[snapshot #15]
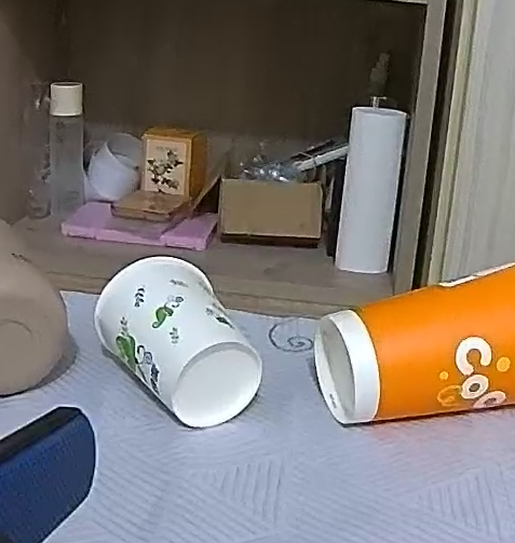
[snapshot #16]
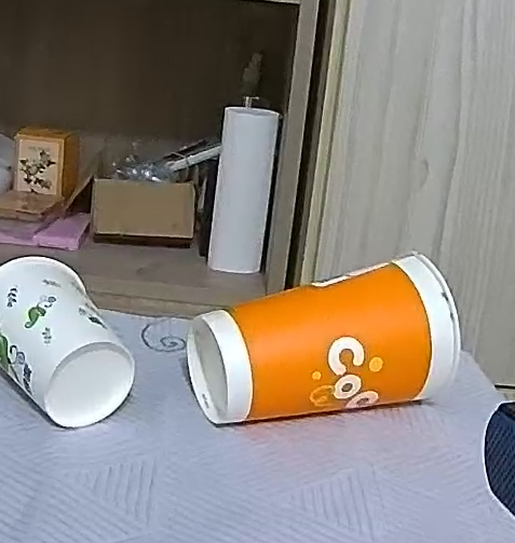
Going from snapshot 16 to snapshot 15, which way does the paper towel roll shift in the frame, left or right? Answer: Right.
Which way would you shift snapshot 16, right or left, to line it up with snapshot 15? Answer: Right.
